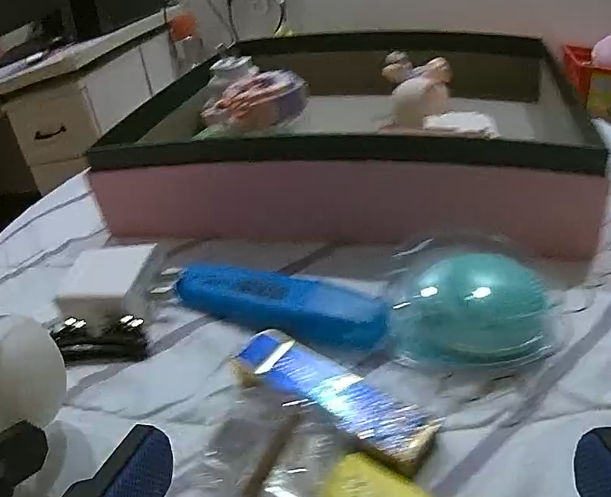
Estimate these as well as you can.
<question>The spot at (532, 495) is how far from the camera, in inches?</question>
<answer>4.7 inches.</answer>
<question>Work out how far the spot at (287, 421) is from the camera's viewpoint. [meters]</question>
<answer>0.145 meters.</answer>
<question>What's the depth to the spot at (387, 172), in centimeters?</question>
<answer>21.0 centimeters.</answer>
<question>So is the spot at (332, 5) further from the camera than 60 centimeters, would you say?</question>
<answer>Yes.</answer>
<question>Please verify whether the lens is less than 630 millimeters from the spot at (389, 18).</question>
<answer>No.</answer>
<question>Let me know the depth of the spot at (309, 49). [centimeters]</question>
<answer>40.5 centimeters.</answer>
